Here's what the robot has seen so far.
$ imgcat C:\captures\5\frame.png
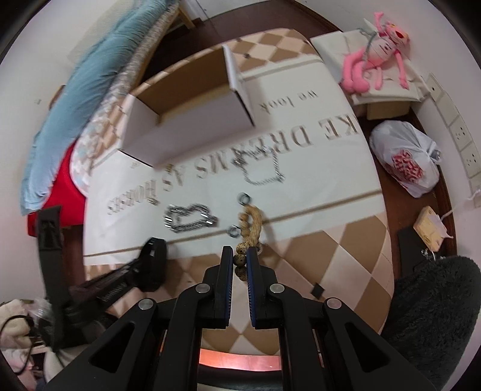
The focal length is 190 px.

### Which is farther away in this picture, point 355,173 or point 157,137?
Point 157,137 is more distant.

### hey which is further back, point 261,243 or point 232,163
Point 232,163, I'd say.

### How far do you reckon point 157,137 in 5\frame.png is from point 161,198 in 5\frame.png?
roughly 0.089 m

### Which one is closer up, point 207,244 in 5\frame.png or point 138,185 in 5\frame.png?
Point 207,244 in 5\frame.png is the nearer one.

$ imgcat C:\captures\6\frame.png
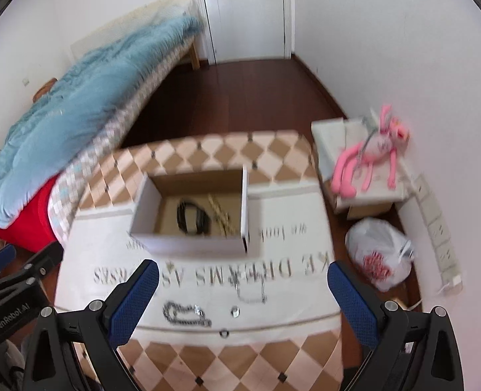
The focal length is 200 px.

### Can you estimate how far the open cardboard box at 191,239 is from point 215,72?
~2.011 m

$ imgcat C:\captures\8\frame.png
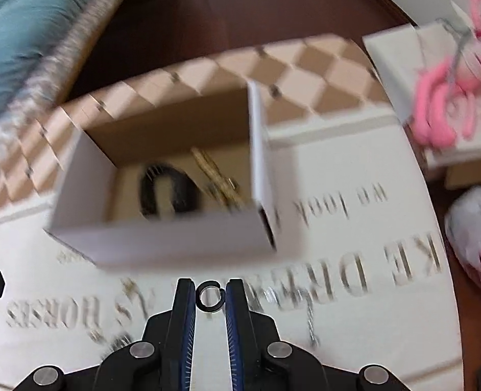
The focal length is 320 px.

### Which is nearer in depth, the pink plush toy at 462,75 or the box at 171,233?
The box, I think.

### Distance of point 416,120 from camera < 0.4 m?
Nope.

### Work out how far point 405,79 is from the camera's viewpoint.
About 0.633 m from the camera.

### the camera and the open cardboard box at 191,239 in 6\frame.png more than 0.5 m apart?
Nope.

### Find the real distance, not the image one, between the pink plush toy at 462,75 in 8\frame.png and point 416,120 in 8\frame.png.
Around 0.202 m, point to point.

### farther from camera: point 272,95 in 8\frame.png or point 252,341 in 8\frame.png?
Point 272,95 in 8\frame.png is further away.

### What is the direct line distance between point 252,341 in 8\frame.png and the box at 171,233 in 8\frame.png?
~0.148 m

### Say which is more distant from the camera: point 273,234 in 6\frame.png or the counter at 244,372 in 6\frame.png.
Point 273,234 in 6\frame.png, I'd say.

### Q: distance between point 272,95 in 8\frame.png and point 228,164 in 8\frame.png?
I get 0.103 m.

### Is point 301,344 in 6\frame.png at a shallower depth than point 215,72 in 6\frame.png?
Yep.

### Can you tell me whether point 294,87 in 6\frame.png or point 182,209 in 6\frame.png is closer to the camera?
The nearer one is point 182,209 in 6\frame.png.

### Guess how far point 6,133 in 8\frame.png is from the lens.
Point 6,133 in 8\frame.png sits about 0.481 m away.

